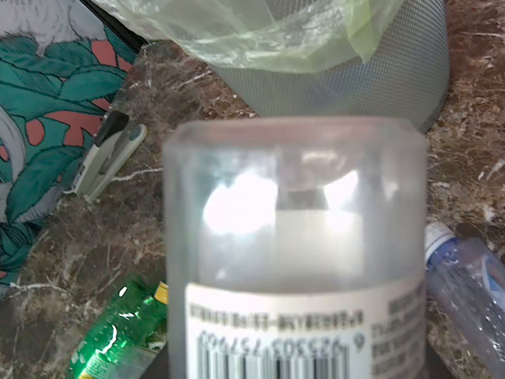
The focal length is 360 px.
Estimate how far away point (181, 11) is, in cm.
20.7
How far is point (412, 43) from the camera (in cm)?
28.7
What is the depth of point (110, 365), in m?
0.36
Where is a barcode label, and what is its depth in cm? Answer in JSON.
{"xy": [276, 365], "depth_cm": 5.4}
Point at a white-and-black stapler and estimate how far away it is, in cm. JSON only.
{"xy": [108, 159], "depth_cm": 61.8}
